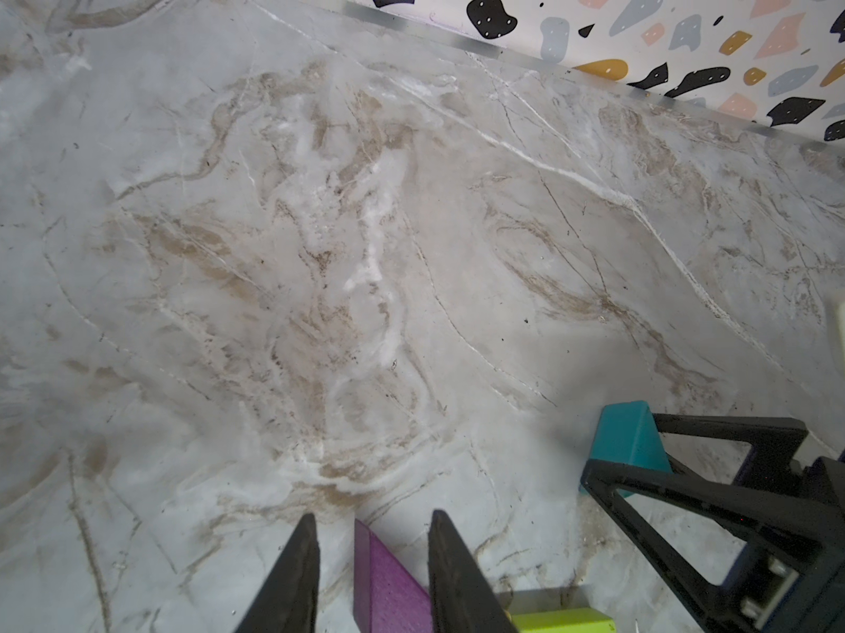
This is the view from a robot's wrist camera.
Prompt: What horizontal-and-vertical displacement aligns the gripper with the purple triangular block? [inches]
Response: right by 0.3, then down by 2.7

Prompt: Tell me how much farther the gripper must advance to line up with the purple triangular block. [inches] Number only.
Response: 0.8

